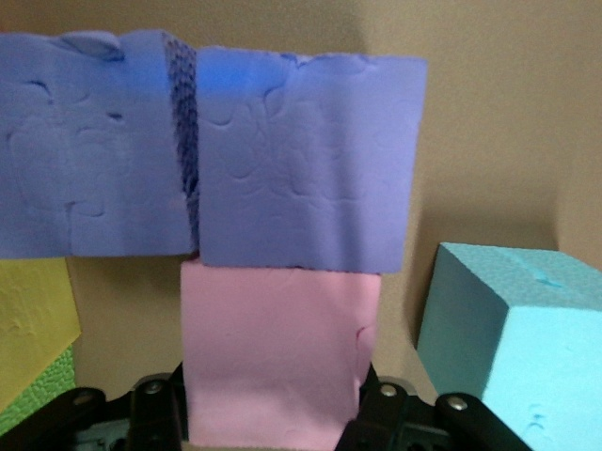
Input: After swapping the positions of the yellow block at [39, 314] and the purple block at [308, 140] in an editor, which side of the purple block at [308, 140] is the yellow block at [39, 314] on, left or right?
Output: right
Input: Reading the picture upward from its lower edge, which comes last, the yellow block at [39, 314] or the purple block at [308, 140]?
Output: the purple block
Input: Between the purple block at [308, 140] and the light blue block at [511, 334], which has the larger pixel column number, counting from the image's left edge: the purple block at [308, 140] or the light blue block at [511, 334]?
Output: the light blue block
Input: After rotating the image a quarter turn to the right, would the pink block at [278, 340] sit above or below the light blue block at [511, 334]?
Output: above
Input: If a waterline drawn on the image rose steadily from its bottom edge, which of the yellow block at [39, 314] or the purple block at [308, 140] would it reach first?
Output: the yellow block
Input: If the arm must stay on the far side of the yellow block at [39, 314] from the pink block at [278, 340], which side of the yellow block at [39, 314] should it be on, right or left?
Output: left
